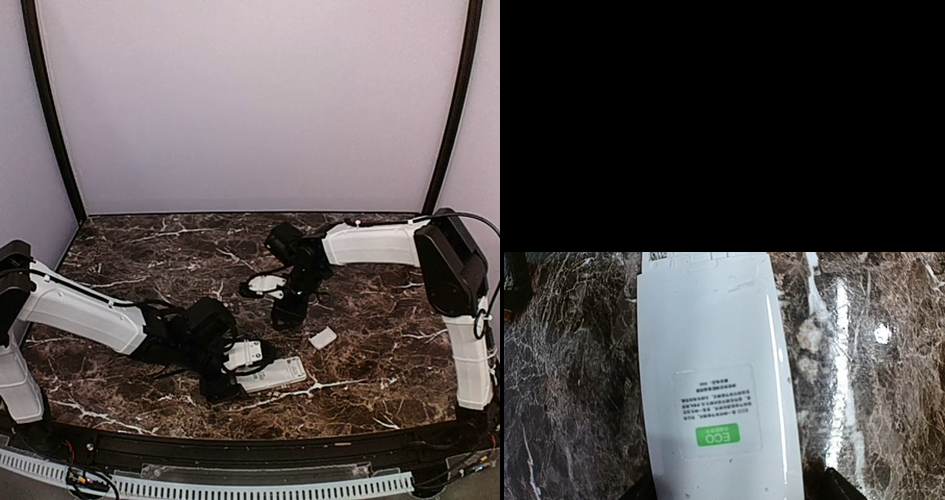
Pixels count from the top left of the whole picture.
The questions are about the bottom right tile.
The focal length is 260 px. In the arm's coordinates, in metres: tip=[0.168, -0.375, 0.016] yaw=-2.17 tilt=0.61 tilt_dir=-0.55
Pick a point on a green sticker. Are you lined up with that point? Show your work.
Green sticker: at (717, 434)
Where the gripper would land if lowered straight down: (740, 485)
Gap right in the picture ≈ -0.007 m
Gap up in the picture ≈ 0.023 m
Picture right, in the arm's axes = (cos(yaw), sin(yaw)) = (cos(-2.17), sin(-2.17)) = (-0.564, -0.826)
Picture up, in the arm's axes = (-sin(yaw), cos(yaw)) = (0.826, -0.564)
Move = gap right · picture right + gap up · picture up = -0.007 · (-0.564, -0.826) + 0.023 · (0.826, -0.564) = (0.023, -0.007) m
New position = tip + move = (0.168, -0.375) + (0.023, -0.007) = (0.191, -0.382) m
Distance to move = √(0.023² + (-0.007)²) = 0.024 m
Lined up (within 0.02 m)? 0.024 ≥ 0.02, so no
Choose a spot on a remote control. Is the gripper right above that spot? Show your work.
Remote control: at (719, 371)
Where the gripper would land if lowered straight down: (740, 485)
Gap right in the picture ≈ -0.007 m
Gap up in the picture ≈ 0.045 m
Picture right, in the arm's axes = (cos(yaw), sin(yaw)) = (cos(-2.17), sin(-2.17)) = (-0.564, -0.826)
Picture up, in the arm's axes = (-sin(yaw), cos(yaw)) = (0.826, -0.564)
Move = gap right · picture right + gap up · picture up = -0.007 · (-0.564, -0.826) + 0.045 · (0.826, -0.564) = (0.041, -0.020) m
New position = tip + move = (0.168, -0.375) + (0.041, -0.020) = (0.209, -0.395) m
Distance to move = √(0.041² + (-0.020)²) = 0.046 m
Lined up (within 0.02 m)? 0.046 ≥ 0.02, so no
